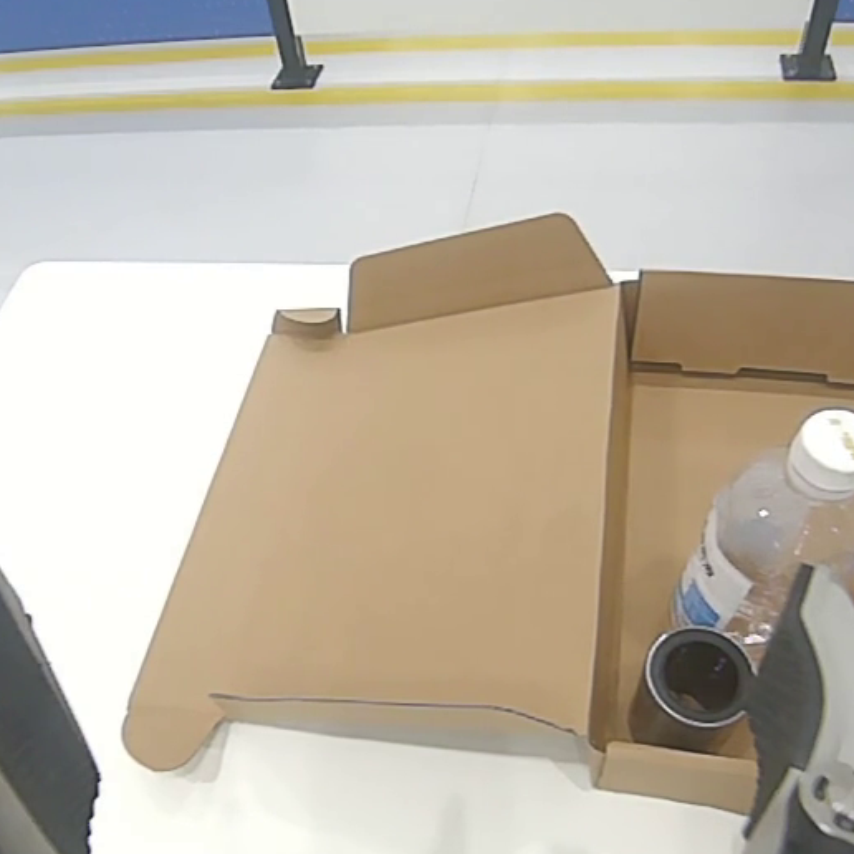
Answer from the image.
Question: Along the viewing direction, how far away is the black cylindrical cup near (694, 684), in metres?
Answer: The black cylindrical cup near (694, 684) appears at a camera distance of 0.378 metres.

